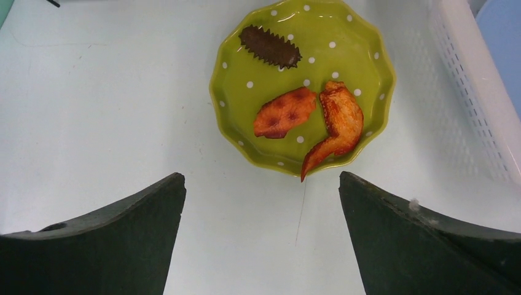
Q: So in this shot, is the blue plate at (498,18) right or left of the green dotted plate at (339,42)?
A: right
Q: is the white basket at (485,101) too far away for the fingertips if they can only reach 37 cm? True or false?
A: False.
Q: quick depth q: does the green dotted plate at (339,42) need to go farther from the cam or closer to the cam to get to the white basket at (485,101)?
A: closer
